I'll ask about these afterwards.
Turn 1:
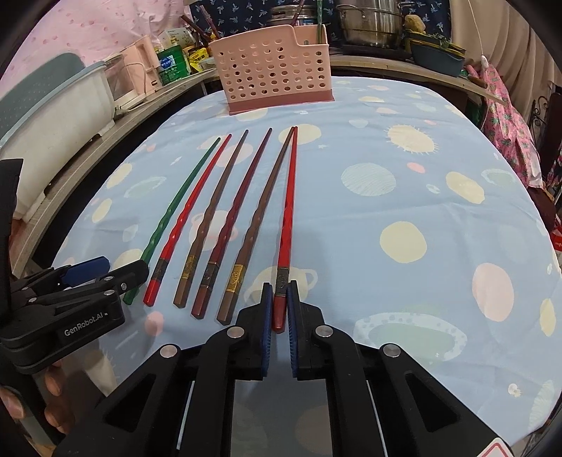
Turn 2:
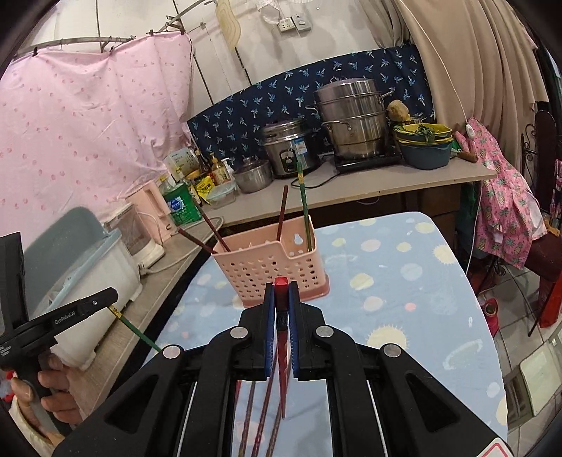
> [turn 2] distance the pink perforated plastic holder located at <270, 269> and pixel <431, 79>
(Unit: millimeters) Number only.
1132
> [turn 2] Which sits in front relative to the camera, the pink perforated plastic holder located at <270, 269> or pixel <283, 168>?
pink perforated plastic holder located at <270, 269>
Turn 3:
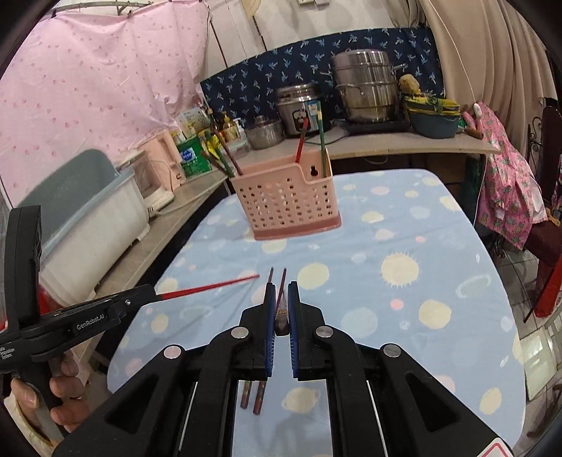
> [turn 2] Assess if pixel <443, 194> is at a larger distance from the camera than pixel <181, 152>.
no
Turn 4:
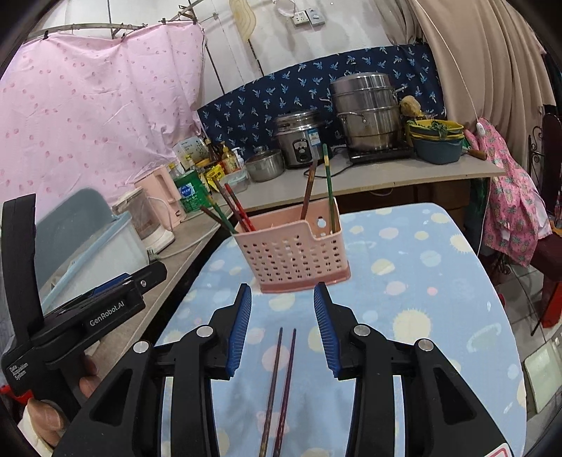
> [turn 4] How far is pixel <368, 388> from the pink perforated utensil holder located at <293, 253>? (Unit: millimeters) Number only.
323
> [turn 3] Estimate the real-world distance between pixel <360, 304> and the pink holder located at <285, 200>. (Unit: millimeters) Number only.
224
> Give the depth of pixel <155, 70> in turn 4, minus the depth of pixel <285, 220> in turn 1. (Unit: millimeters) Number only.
599
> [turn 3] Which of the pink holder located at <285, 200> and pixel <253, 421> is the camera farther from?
pink holder located at <285, 200>
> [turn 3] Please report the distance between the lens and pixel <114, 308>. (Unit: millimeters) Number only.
102
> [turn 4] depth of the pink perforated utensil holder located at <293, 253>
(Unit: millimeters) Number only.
371
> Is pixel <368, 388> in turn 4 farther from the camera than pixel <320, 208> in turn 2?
no
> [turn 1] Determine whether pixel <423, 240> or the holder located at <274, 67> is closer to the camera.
pixel <423, 240>
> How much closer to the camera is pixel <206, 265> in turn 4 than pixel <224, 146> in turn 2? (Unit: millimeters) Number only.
649
